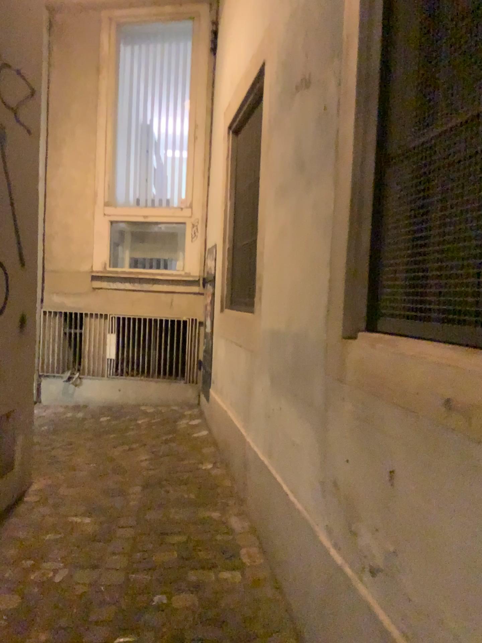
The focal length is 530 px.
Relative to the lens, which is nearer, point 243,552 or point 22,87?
point 243,552

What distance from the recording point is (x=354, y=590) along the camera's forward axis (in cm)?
134

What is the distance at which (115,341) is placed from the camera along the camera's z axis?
492 cm

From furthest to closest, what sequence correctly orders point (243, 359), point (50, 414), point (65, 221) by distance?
point (65, 221) → point (50, 414) → point (243, 359)

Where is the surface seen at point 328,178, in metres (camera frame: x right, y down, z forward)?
(0.28, -0.42, 1.65)

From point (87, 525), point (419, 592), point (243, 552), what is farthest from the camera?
point (87, 525)

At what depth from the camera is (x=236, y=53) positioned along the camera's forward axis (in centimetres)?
317

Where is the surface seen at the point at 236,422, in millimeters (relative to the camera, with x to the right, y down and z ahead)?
(-23, 603, 2984)

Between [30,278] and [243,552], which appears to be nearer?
[243,552]

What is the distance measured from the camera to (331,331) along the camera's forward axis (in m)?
1.60

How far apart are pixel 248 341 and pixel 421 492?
69.0 inches

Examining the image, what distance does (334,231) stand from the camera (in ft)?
5.28

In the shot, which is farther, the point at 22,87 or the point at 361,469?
the point at 22,87

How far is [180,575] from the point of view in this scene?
2.09 m

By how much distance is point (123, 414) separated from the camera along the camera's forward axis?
4.45m

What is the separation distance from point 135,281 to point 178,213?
2.38ft

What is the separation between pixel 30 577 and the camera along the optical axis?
6.63 feet

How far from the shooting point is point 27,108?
2562 millimetres

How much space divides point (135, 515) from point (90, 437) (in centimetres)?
140

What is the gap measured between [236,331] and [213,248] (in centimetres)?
110

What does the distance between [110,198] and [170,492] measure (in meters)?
3.03

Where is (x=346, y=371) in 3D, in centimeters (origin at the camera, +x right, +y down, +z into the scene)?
(29, 16, 147)

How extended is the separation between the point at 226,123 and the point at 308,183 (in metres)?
1.71
